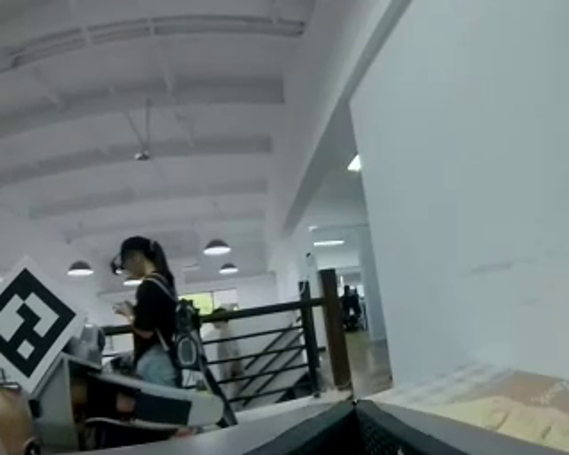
Along the camera's viewing axis, the spot at 207,291 is 18.0 ft out.
Depth comparison of the spot at 395,193 and the spot at 332,154: the farther is the spot at 332,154.
Measured from the camera, the spot at 225,234 is 18.7 ft away.
By my estimate, the spot at 544,418 is 0.8 ft from the camera.
